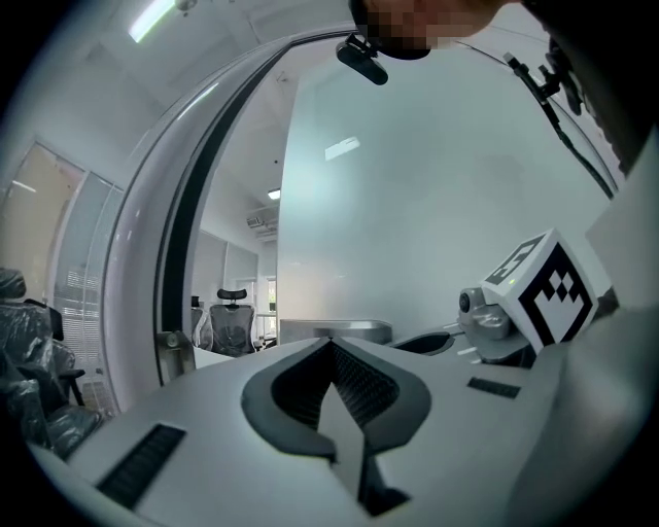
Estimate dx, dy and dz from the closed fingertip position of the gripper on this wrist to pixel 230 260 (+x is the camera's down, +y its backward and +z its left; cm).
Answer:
(-12.8, -319.4, 238.8)

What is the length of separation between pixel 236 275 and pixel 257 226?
1.544m

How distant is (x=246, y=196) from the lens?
12.131 feet

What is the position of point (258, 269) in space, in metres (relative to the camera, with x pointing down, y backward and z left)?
(0.152, -4.394, 2.147)

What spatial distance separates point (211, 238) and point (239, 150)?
1868mm

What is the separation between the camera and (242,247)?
148.40 inches

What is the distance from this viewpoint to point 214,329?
1418mm

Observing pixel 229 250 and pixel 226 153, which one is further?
pixel 229 250

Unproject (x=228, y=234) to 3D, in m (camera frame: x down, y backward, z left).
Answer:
(-0.712, -3.270, 2.440)

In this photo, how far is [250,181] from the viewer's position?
3233mm

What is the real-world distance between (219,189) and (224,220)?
726 mm

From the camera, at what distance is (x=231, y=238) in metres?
3.372

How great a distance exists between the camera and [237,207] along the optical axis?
11.620 feet

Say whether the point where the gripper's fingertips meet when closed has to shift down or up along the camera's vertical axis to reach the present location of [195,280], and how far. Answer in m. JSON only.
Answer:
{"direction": "down", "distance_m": 0.255}

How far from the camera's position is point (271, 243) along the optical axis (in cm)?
463.1

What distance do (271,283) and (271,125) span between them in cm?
402.4

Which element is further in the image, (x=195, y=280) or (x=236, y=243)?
(x=236, y=243)

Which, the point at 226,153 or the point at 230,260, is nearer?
the point at 226,153

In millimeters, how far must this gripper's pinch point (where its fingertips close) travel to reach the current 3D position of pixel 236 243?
4227

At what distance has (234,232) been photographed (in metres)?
3.487

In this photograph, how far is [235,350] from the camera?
1429 millimetres

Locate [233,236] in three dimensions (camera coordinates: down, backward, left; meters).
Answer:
(-0.689, -3.444, 2.410)

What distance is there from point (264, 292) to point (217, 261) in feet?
5.789

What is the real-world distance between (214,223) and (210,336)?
2520 millimetres
